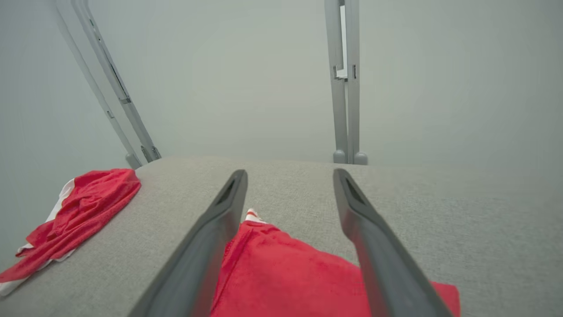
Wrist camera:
Q: Who's closer to the camera, the point at <337, 123> or the point at <63, 260>?
A: The point at <63, 260>.
Q: What's the range from the camera to the point at <293, 175>?
A: 41.0 centimeters.
Q: How distant is the point at <293, 175> from the point at <68, 107>?
A: 103.2 centimeters.
Q: For the point at <105, 81> and the point at <400, 59>, which is farther from the camera?
A: The point at <105, 81>.
